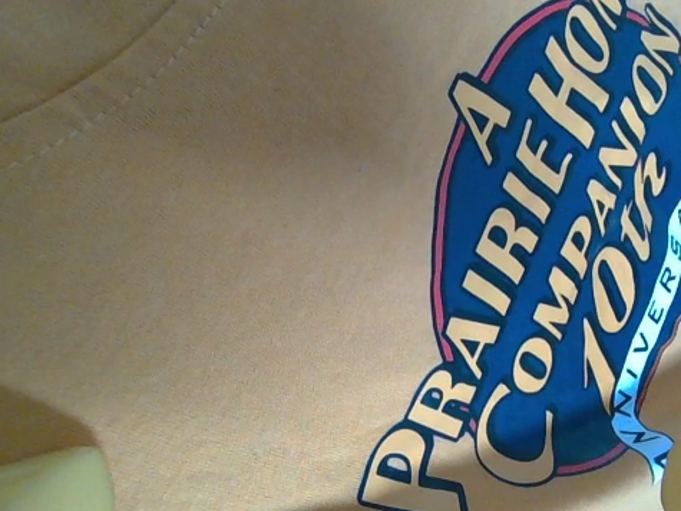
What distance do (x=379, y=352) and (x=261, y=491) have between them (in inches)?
1.59

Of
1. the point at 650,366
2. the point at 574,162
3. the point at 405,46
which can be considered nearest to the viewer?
the point at 405,46

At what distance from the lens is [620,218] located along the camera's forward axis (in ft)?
0.643

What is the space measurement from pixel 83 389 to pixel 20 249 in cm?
2.5

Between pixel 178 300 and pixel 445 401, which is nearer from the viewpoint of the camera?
pixel 178 300

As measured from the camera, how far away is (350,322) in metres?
0.128

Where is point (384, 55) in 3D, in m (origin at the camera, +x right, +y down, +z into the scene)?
(0.010, -0.045, 0.126)

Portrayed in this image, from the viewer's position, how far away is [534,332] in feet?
0.558

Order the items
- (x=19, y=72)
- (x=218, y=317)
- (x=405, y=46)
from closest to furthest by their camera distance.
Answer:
(x=19, y=72) < (x=218, y=317) < (x=405, y=46)

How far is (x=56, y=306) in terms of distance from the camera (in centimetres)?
9.2

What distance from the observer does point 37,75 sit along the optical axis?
87 mm

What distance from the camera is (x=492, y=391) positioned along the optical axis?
0.161m

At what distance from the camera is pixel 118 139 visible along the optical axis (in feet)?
0.311

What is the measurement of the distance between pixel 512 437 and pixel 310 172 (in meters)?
0.108

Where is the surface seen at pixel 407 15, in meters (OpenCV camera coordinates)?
(0.016, -0.056, 0.129)

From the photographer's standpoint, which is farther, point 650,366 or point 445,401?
point 650,366

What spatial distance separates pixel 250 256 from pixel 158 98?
0.109ft

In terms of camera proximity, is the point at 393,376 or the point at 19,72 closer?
the point at 19,72

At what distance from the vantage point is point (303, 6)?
0.370 ft

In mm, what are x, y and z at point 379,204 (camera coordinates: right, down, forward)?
(9, -12, 130)

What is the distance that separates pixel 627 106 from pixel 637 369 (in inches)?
4.05

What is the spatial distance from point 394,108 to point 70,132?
69mm

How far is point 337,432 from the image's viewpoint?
5.07 inches
